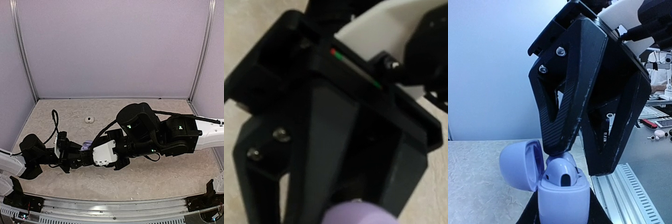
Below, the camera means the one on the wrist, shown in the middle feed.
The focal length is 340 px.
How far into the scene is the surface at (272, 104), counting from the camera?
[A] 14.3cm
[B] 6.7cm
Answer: [A] 14.3cm
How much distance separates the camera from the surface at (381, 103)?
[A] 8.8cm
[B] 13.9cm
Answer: [B] 13.9cm
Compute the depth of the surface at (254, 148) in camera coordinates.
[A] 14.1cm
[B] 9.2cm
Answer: [A] 14.1cm
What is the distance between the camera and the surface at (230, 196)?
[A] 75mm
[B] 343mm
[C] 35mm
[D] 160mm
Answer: [B] 343mm
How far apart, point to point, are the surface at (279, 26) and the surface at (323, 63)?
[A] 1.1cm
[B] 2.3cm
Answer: [B] 2.3cm
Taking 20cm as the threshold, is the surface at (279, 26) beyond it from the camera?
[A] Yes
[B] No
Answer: [B] No
